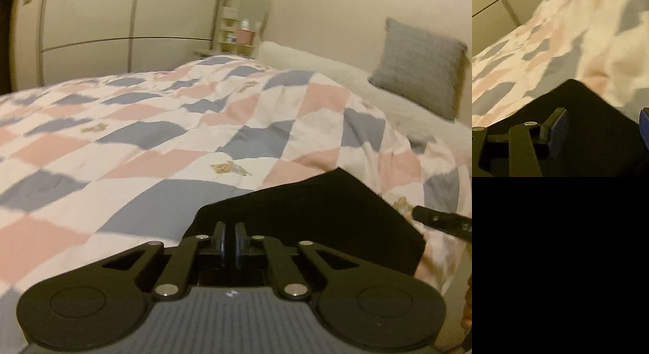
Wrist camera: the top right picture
Which one is deeper in the image, the black garment at [577, 105] or the surface at [512, 9]?

surface at [512, 9]

Has the surface at [613, 140] got more than 10 cm of space between it and the camera? Yes or no?

Yes.

Tell me if the surface at [493, 18] is nearer to the camera than 430 cm. Yes or no?

Yes.

Which object lies further away from the lens, the surface at [629, 81] or the surface at [501, 8]?

surface at [501, 8]

Say which is nearer to the lens: the surface at [620, 174] or the surface at [494, 48].

surface at [620, 174]

How much distance lies between the black garment at [577, 105] and the surface at [493, 18], point to point (centimeters)? Number only.

214.1

